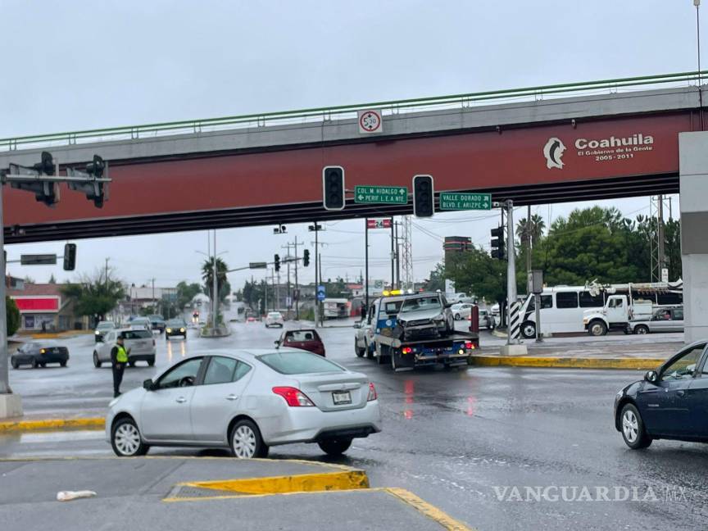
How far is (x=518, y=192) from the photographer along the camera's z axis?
106 feet

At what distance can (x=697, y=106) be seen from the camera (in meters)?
28.2

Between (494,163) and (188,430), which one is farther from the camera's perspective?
(494,163)

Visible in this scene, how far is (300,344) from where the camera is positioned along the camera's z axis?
3259cm

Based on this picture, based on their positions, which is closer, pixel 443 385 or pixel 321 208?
pixel 443 385

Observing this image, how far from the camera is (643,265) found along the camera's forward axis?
77875 mm

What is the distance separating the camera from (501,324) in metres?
67.4

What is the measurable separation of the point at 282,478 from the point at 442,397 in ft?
35.7

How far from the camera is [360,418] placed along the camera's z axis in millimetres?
11656

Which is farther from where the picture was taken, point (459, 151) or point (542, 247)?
point (542, 247)

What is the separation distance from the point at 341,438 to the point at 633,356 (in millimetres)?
18665

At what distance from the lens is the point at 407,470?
35.4 feet

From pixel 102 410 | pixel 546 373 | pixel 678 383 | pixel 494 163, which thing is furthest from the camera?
pixel 494 163

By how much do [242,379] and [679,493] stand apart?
547cm

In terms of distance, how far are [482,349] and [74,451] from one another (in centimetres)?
2421

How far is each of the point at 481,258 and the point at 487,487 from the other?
2361 inches

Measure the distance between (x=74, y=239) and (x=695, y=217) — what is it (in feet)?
87.1

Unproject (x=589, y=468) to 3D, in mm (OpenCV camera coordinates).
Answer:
(2734, 2353, 10555)

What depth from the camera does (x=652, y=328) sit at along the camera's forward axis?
159 feet

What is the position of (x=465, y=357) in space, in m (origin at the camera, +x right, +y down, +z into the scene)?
(3.53, 2.93, 28.94)

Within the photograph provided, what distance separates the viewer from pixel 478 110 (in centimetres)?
2908

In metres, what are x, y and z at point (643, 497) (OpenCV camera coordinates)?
(2.82, 2.26, 8.86)

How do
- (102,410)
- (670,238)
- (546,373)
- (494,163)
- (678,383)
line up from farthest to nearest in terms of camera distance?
1. (670,238)
2. (494,163)
3. (546,373)
4. (102,410)
5. (678,383)
